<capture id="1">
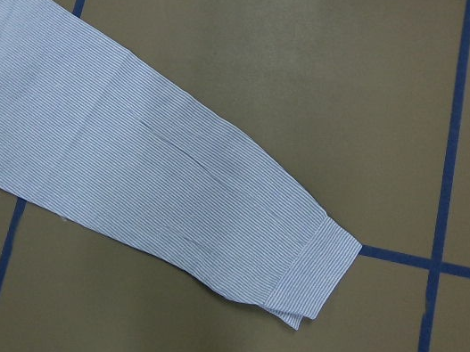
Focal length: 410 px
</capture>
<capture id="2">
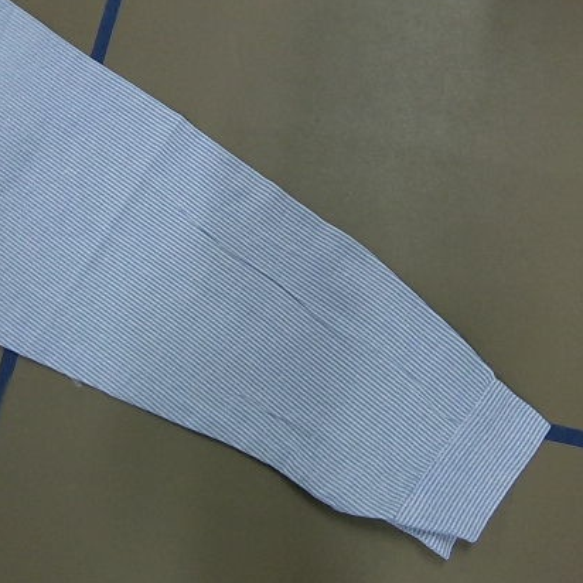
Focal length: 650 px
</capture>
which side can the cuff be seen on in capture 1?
right
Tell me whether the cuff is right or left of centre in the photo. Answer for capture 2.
right
